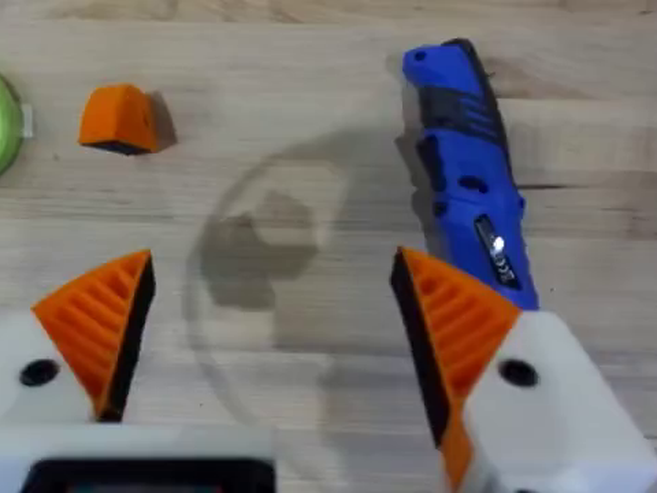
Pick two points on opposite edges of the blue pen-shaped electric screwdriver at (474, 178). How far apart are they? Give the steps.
Physical size ≈ 4.6 cm
Endpoints: (435, 189), (511, 169)
Apparent size = √((511 − 435)² + (189 − 169)²) = 79 px
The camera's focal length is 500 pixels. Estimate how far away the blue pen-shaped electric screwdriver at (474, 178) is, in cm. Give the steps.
Depth = focal length × physical size ÷ apparent size = 500 × 4.6 ÷ 79 = 29.1 cm
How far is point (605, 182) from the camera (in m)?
0.34
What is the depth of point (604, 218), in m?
0.34
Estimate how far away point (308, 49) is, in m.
0.34
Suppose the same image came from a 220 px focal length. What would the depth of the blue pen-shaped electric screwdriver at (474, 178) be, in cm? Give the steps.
Depth = focal length × physical size ÷ apparent size = 220 × 4.6 ÷ 79 = 12.8 cm
